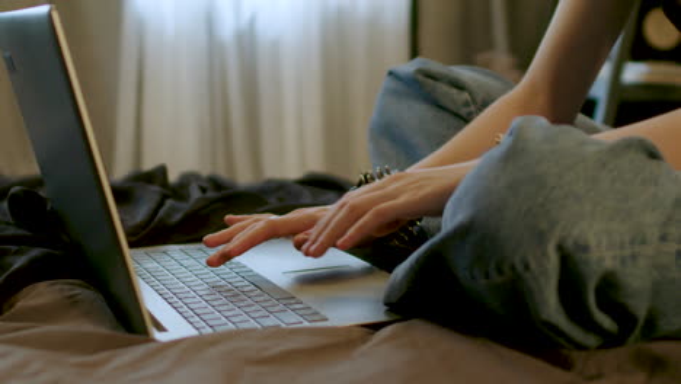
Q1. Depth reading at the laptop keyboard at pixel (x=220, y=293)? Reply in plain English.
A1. The camera is 0.93 meters from the laptop keyboard at pixel (x=220, y=293).

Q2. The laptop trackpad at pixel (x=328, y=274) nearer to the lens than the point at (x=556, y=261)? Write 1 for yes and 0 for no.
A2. 0

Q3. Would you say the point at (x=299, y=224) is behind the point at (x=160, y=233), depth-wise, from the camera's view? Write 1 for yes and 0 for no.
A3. 0

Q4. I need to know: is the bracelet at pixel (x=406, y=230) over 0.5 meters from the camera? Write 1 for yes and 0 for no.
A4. 1

